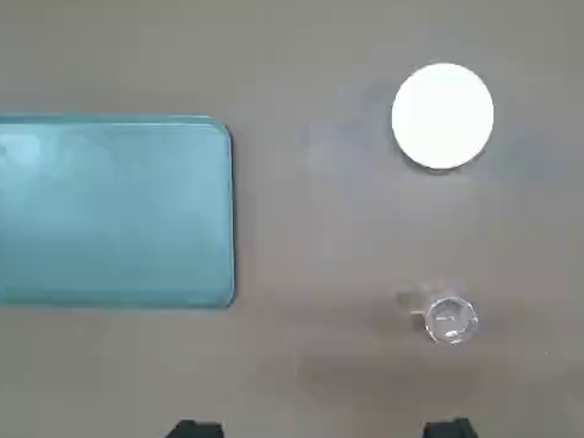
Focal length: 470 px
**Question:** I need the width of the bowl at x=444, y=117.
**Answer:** 12.0 cm

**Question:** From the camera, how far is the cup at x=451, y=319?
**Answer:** 63.0 cm

